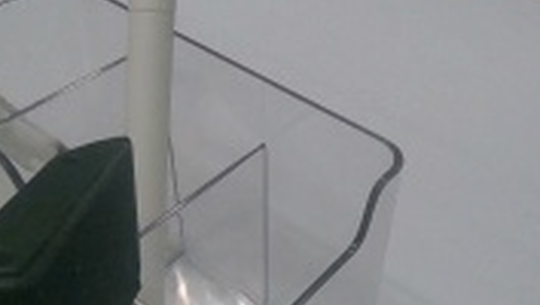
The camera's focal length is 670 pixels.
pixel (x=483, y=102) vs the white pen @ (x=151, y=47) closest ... The white pen @ (x=151, y=47)
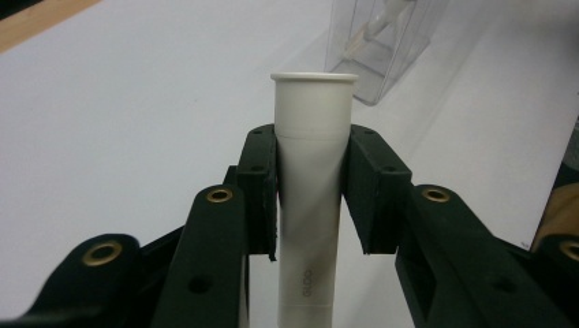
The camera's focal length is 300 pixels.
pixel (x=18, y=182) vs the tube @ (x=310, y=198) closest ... The tube @ (x=310, y=198)
